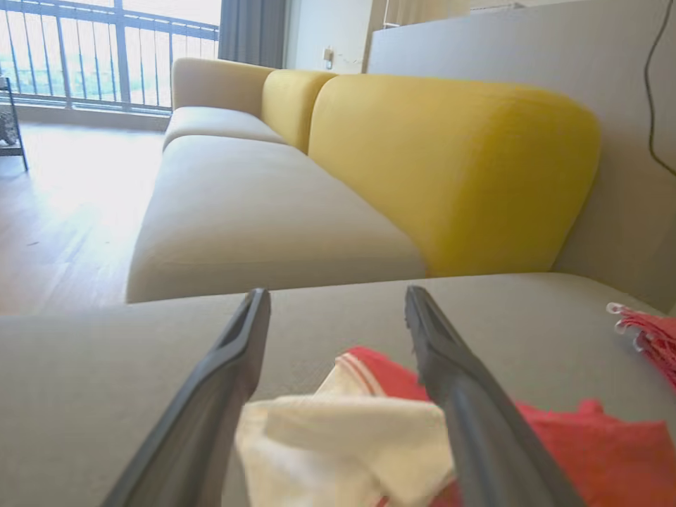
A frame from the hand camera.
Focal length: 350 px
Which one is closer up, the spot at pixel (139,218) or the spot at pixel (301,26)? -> spot at pixel (139,218)
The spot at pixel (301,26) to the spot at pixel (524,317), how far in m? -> 3.04
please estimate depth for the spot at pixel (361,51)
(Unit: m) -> 1.81
